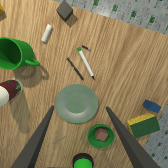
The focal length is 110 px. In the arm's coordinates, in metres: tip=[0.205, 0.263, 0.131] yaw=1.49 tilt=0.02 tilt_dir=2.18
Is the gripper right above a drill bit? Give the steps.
Drill bit: at (75, 68)
Where the gripper would land: (76, 76)
Offset right in the picture ~ -0.004 m
Offset up in the picture ~ 0.028 m
Picture right, in the arm's axes = (cos(yaw), sin(yaw)) = (cos(1.49), sin(1.49)) = (0.081, 0.997)
Picture up, in the arm's axes = (-sin(yaw), cos(yaw)) = (-0.997, 0.081)
Move = offset right * picture right + offset up * picture up = -0.004 * (0.081, 0.997) + 0.028 * (-0.997, 0.081) = (-0.028, -0.002) m
Target = tip + move = (0.205, 0.263) + (-0.028, -0.002) = (0.177, 0.261) m
Distance to move = sqrt((-0.028)**2 + (-0.002)**2) = 0.028 m
Lined up (within 0.02 m)? 0.028 >= 0.02, so no
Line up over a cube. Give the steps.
Cube: at (64, 10)
Where the gripper would land: (76, 76)
Offset right in the picture ~ -0.035 m
Offset up in the picture ~ 0.187 m
Picture right, in the arm's axes = (cos(yaw), sin(yaw)) = (cos(1.49), sin(1.49)) = (0.081, 0.997)
Picture up, in the arm's axes = (-sin(yaw), cos(yaw)) = (-0.997, 0.081)
Move = offset right * picture right + offset up * picture up = -0.035 * (0.081, 0.997) + 0.187 * (-0.997, 0.081) = (-0.189, -0.020) m
Target = tip + move = (0.205, 0.263) + (-0.189, -0.020) = (0.016, 0.243) m
Distance to move = sqrt((-0.189)**2 + (-0.020)**2) = 0.190 m
Already lined up (within 0.02 m)? 0.190 >= 0.02, so no
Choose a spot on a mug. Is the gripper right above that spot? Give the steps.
Mug: at (11, 53)
Where the gripper would land: (76, 76)
Offset right in the picture ~ -0.210 m
Offset up in the picture ~ 0.073 m
Picture right, in the arm's axes = (cos(yaw), sin(yaw)) = (cos(1.49), sin(1.49)) = (0.081, 0.997)
Picture up, in the arm's axes = (-sin(yaw), cos(yaw)) = (-0.997, 0.081)
Move = offset right * picture right + offset up * picture up = -0.210 * (0.081, 0.997) + 0.073 * (-0.997, 0.081) = (-0.090, -0.203) m
Target = tip + move = (0.205, 0.263) + (-0.090, -0.203) = (0.115, 0.060) m
Distance to move = sqrt((-0.090)**2 + (-0.203)**2) = 0.222 m
Lined up (within 0.02 m)? 0.222 >= 0.02, so no
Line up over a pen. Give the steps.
Pen: at (86, 62)
Where the gripper would land: (76, 76)
Offset right in the picture ~ 0.029 m
Offset up in the picture ~ 0.050 m
Picture right, in the arm's axes = (cos(yaw), sin(yaw)) = (cos(1.49), sin(1.49)) = (0.081, 0.997)
Picture up, in the arm's axes = (-sin(yaw), cos(yaw)) = (-0.997, 0.081)
Move = offset right * picture right + offset up * picture up = 0.029 * (0.081, 0.997) + 0.050 * (-0.997, 0.081) = (-0.048, 0.033) m
Target = tip + move = (0.205, 0.263) + (-0.048, 0.033) = (0.157, 0.296) m
Distance to move = sqrt((-0.048)**2 + 0.033**2) = 0.058 m
Already lined up (within 0.02 m)? 0.058 >= 0.02, so no
